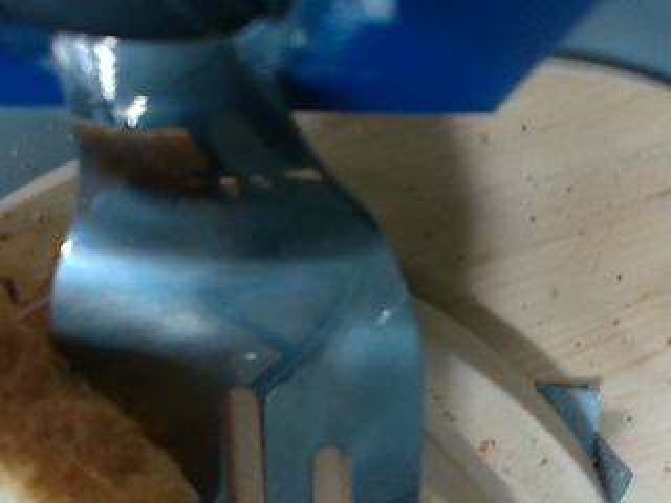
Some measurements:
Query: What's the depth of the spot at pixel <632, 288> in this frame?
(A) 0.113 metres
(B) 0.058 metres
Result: (A)
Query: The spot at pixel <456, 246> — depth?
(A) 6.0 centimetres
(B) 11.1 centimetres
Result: (B)
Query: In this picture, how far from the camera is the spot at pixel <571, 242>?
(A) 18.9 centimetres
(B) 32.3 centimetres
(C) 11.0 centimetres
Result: (C)
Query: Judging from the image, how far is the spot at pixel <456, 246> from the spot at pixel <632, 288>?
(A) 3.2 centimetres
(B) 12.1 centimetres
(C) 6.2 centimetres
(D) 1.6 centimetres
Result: (A)
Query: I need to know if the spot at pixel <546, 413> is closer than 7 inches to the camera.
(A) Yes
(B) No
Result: (A)
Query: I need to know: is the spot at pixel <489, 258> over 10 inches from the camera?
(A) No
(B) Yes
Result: (A)
